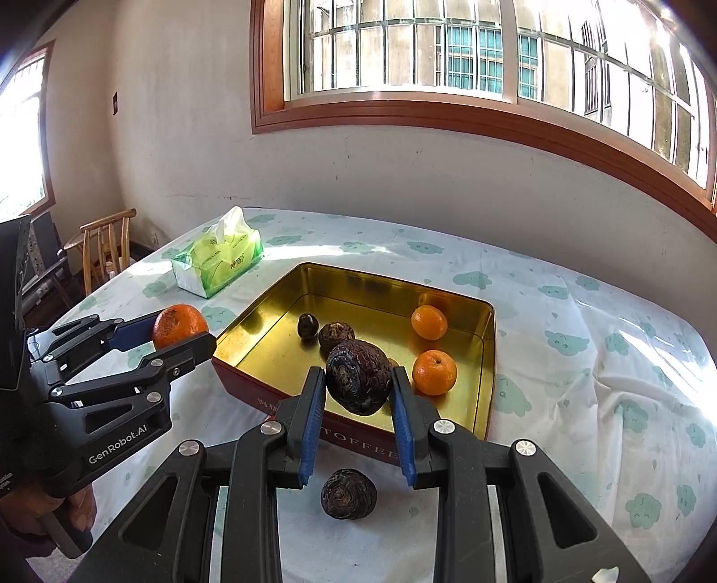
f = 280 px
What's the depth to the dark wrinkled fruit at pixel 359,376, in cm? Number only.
10.6
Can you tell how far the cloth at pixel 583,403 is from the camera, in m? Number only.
0.196
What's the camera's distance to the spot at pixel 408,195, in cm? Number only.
64.5
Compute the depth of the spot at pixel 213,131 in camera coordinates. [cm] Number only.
82.8
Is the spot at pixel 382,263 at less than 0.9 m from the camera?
yes
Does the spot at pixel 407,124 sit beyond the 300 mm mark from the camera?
yes
